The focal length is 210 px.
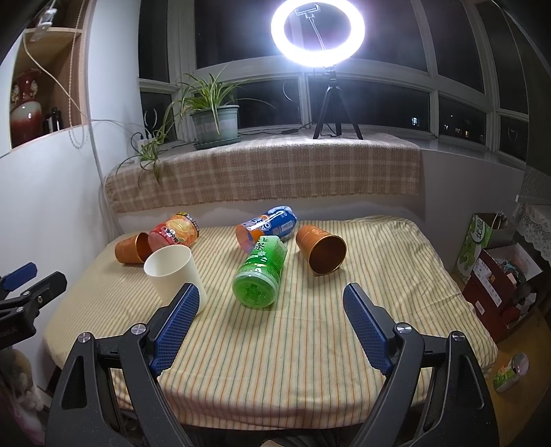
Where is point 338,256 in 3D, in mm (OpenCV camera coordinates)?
(117, 50, 356)

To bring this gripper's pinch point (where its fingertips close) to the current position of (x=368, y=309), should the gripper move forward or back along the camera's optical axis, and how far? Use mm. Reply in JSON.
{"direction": "back", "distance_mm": 47}

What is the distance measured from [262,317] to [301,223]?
28.3 centimetres

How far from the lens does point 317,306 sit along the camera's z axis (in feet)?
0.950

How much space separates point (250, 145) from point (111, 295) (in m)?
0.467

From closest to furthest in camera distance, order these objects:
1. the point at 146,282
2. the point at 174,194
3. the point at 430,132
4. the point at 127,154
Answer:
the point at 146,282 < the point at 174,194 < the point at 127,154 < the point at 430,132

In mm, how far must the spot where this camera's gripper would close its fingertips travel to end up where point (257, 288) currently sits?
159

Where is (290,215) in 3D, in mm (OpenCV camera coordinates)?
(41, -27, 446)

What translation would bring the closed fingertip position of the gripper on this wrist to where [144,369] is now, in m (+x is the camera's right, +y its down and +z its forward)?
(-0.042, 0.009, -0.082)

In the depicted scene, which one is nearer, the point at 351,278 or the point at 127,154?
the point at 351,278

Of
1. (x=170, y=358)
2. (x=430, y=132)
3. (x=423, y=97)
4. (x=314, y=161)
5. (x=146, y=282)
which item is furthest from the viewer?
(x=430, y=132)

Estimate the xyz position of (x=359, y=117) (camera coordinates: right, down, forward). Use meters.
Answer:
(0.524, -0.662, 1.057)

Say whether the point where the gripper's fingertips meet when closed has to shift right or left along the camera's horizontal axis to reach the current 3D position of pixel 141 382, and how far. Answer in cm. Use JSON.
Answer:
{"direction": "left", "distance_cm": 4.0}

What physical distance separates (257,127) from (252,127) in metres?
0.032

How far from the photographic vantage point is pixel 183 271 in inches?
10.02

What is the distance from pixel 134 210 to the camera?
567 mm

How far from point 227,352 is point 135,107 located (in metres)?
0.920

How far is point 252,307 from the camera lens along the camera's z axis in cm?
30.3

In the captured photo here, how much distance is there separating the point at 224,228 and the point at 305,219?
0.208m

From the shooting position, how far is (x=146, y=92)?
747 mm

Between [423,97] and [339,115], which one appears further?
[423,97]

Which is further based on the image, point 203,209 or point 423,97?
point 423,97

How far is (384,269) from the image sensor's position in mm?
333

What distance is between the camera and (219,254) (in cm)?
43.1

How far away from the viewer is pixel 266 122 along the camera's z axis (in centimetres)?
114.7

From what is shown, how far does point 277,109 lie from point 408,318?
120.2 cm

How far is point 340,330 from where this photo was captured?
0.815 ft
